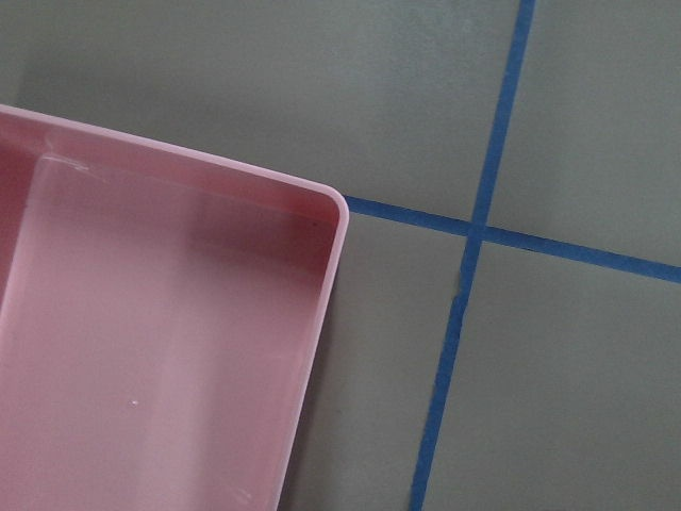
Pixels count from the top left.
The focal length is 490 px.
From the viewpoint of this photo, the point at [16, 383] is 347 millimetres away.
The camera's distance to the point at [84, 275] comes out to 345 millimetres.
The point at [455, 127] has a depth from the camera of 332 millimetres.
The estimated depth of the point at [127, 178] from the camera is 344 millimetres.
